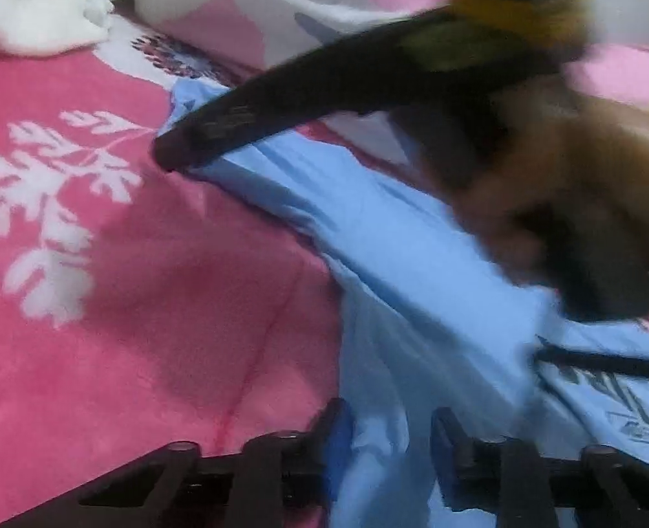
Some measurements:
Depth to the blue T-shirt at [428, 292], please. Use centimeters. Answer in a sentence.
I'd estimate 25.5 cm.
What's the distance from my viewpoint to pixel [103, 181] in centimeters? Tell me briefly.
Roughly 19.0 cm.
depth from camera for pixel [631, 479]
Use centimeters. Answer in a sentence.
The depth is 7.2 cm.
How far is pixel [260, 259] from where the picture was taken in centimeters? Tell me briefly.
20.1 cm or so.
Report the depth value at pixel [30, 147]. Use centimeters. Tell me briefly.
About 17.9 cm from the camera.
